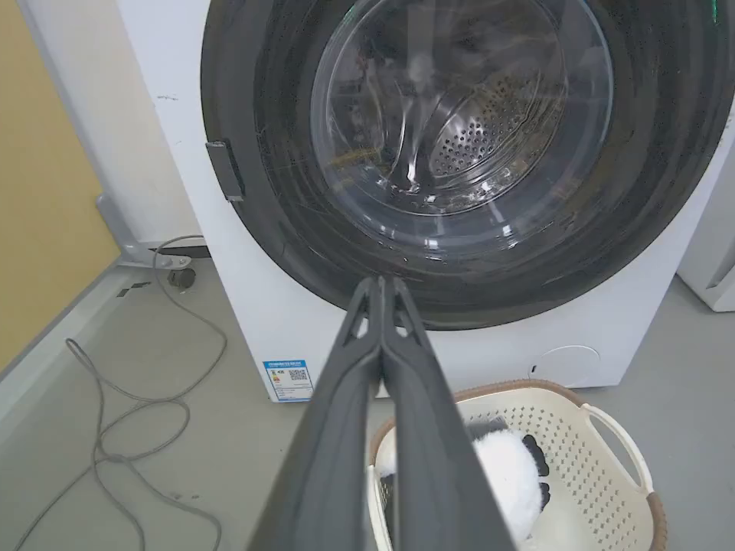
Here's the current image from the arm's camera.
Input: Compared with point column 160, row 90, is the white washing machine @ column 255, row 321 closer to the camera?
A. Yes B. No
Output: B
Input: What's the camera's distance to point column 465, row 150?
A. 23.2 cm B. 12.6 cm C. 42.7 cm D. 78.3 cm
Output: C
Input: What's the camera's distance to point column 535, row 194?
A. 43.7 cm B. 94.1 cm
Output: A
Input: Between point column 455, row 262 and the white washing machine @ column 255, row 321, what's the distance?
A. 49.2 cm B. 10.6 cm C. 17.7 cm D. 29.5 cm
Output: D
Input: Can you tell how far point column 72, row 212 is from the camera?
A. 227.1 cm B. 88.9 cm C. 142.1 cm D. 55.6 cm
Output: B
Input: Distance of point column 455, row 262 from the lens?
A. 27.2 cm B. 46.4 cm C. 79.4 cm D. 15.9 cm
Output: B
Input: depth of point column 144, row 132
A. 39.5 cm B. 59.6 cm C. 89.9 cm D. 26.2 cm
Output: C
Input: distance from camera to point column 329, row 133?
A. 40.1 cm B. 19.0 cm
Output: A
